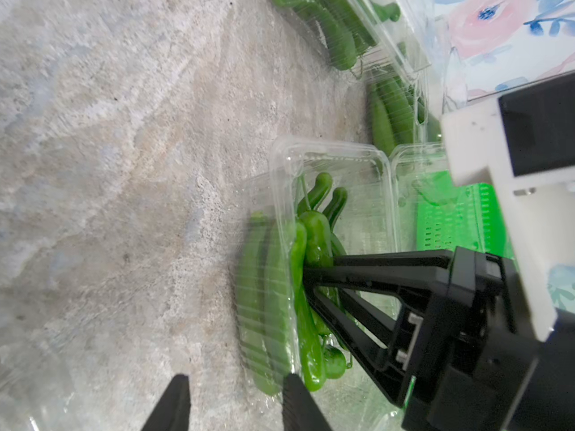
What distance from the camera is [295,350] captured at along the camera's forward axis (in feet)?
0.526

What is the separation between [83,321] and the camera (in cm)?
11.3

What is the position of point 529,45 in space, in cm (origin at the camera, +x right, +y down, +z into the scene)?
(41.8, -28.3, 61.4)

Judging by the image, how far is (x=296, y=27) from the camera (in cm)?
25.0

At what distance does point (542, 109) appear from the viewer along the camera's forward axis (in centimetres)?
12.7

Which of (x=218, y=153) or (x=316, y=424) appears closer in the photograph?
(x=316, y=424)

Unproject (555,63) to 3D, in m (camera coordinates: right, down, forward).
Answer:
(0.489, -0.267, 0.654)

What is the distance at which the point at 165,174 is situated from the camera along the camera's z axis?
0.147m

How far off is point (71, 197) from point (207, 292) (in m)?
0.083

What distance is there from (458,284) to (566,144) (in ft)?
0.197

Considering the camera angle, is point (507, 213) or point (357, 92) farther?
point (357, 92)

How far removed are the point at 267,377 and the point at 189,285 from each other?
0.222 ft

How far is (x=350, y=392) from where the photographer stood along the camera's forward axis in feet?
0.927

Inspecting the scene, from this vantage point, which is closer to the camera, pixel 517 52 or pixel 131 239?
pixel 131 239

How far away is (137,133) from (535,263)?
174 millimetres

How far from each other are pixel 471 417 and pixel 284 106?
196 mm

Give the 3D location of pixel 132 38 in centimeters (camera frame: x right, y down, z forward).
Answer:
(-7.7, -8.2, 13.7)

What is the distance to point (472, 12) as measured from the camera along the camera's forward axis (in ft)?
1.765

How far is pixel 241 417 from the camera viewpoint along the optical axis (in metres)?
0.178

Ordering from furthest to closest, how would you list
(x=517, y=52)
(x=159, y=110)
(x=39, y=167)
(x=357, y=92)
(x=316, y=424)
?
(x=517, y=52) > (x=357, y=92) > (x=159, y=110) > (x=39, y=167) > (x=316, y=424)

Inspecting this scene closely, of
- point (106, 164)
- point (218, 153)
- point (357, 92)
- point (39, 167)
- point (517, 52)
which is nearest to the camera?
point (39, 167)

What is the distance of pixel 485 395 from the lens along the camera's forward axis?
0.122 metres
